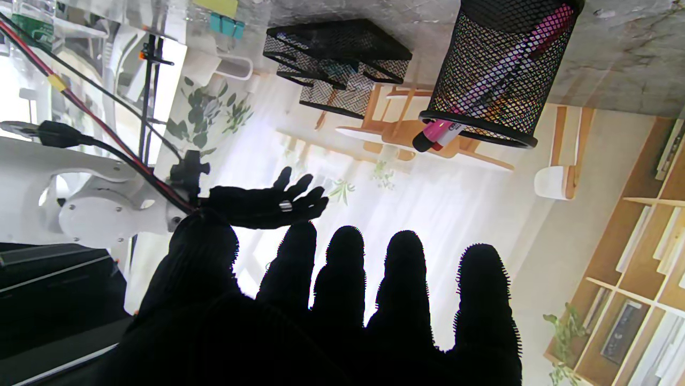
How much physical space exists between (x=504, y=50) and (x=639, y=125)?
32.6 cm

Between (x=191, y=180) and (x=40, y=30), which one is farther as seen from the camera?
(x=40, y=30)

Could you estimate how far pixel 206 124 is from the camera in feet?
3.781

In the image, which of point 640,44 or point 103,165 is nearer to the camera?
point 640,44

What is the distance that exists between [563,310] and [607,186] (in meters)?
0.172

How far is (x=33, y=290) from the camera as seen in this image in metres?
2.463

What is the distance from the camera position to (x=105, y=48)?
131.8 centimetres

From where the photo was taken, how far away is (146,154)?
4.107 feet

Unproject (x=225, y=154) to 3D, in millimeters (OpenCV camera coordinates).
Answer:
(-398, -156, 1063)

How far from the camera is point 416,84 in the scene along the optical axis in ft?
1.819

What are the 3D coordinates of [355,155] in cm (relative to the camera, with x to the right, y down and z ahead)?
(4.7, -9.7, 67.8)

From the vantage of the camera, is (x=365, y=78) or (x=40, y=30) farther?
(x=40, y=30)

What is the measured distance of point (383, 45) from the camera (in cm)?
35.7

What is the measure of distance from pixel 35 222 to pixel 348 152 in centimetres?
54.4

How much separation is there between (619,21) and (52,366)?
332.9cm

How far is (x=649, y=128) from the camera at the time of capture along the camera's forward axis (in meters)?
0.366

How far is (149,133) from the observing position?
1241mm
